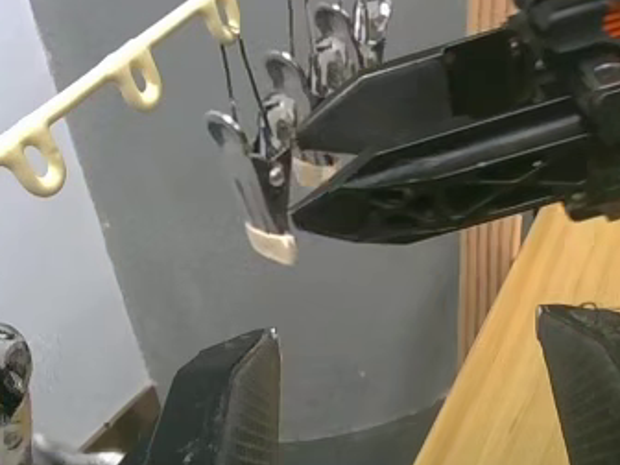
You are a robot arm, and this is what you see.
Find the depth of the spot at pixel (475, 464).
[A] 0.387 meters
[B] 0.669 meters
A
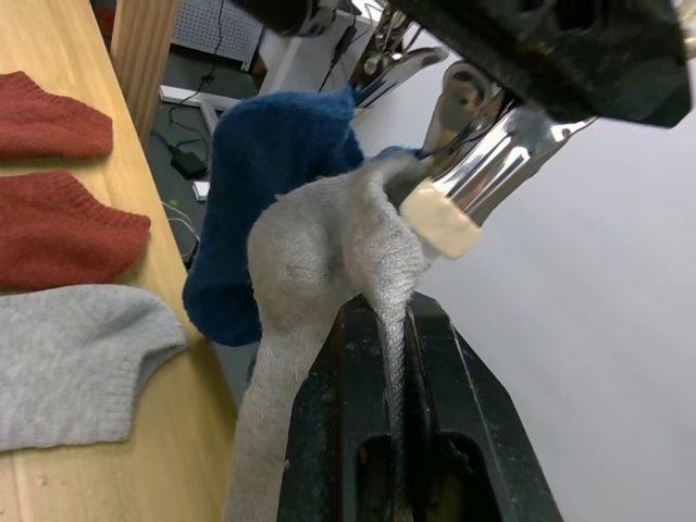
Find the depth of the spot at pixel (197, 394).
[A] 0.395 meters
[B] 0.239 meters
B
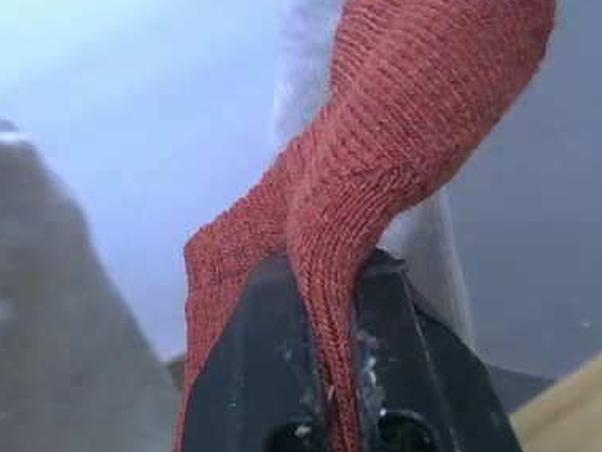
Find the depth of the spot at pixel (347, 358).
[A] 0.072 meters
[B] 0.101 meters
A
